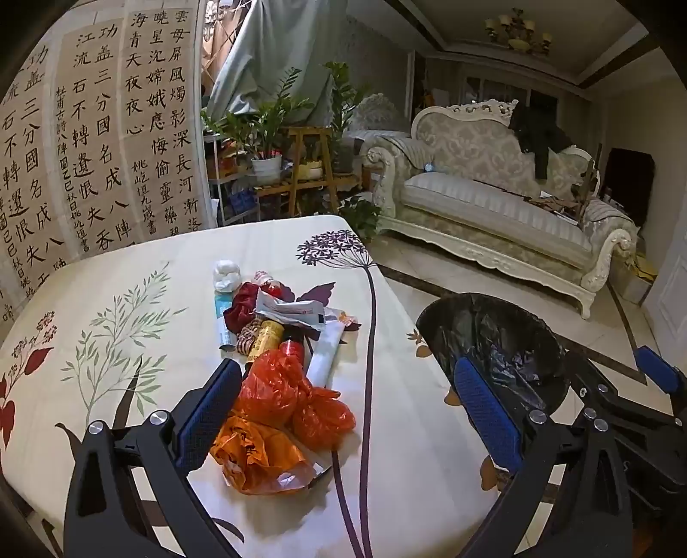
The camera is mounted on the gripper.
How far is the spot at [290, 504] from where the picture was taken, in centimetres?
12.9

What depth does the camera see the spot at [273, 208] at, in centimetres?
149.7

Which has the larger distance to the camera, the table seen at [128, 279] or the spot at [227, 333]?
table seen at [128, 279]

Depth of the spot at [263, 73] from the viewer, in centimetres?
105.7

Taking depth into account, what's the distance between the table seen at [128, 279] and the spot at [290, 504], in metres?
0.410

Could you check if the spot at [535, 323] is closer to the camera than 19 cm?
no

